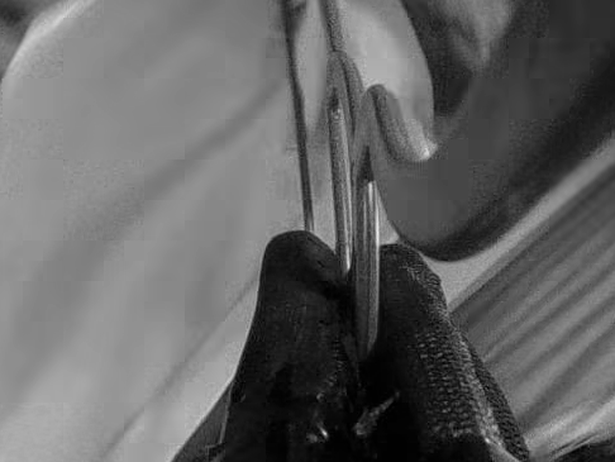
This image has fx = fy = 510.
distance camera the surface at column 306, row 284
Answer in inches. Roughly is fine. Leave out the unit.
3
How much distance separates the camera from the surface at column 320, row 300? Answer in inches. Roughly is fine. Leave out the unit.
3
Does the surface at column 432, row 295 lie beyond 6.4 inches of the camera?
no
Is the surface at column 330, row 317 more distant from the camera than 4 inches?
no
